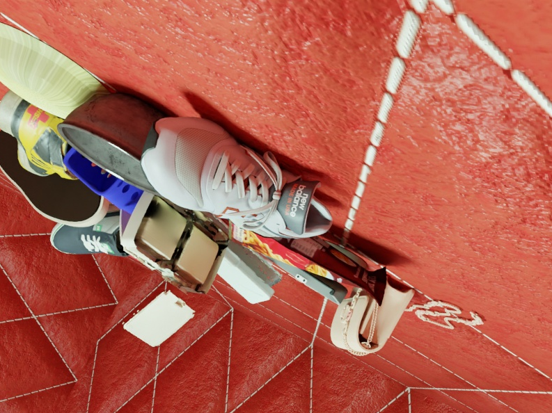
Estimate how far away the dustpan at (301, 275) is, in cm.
102.7
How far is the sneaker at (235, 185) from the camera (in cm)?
64.4
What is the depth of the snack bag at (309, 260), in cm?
81.2
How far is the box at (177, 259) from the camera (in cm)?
82.9
